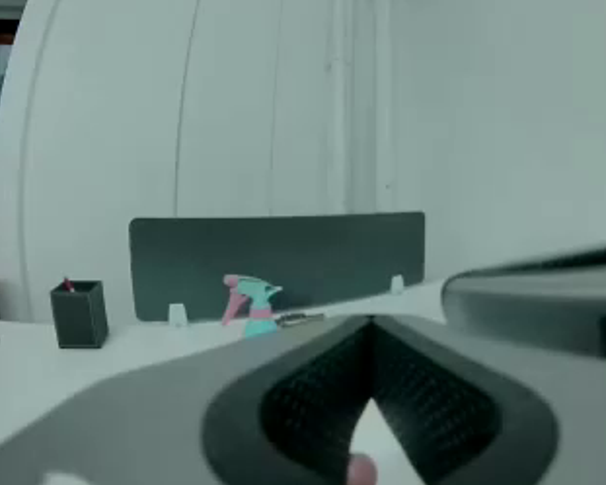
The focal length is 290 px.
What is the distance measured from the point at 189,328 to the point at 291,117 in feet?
2.27

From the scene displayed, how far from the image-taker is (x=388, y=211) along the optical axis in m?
1.03

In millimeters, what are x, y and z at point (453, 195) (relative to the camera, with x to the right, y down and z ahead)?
(518, -147, 926)

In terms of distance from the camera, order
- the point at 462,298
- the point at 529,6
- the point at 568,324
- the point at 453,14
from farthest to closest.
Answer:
the point at 453,14 → the point at 529,6 → the point at 462,298 → the point at 568,324

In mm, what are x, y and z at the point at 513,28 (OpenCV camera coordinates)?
(662, -660, 613)

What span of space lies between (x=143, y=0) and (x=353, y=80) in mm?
776

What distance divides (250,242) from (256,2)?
0.81 meters

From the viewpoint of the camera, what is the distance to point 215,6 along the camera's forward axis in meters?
0.75

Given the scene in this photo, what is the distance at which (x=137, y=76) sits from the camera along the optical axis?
28.60 inches

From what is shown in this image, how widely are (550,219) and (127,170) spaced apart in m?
1.20

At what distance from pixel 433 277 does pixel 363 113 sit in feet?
2.22

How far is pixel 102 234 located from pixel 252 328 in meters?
0.61

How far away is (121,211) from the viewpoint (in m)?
0.79

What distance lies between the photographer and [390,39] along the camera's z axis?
3.040 ft

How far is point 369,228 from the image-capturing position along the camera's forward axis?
2.579 feet

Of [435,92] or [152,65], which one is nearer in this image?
[152,65]

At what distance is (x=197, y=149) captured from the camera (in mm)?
840

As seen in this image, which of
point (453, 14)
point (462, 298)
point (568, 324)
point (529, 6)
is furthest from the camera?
point (453, 14)

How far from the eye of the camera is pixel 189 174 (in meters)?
0.85

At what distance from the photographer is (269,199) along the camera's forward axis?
3.129 ft

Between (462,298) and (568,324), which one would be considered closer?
(568,324)

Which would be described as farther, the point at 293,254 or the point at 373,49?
the point at 373,49

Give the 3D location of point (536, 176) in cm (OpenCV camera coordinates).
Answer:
(66.5, -16.0, 66.3)
